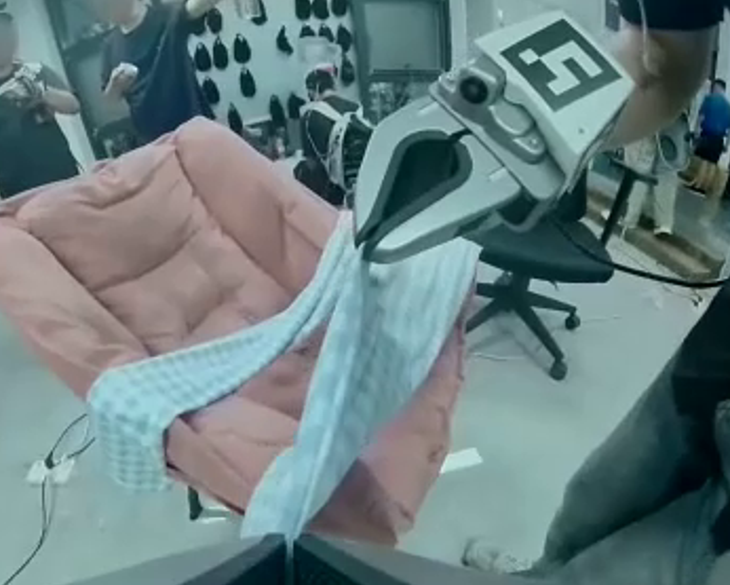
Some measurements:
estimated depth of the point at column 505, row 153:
19 cm
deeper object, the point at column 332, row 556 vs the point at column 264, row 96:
the point at column 264, row 96
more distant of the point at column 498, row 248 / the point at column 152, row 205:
the point at column 498, row 248
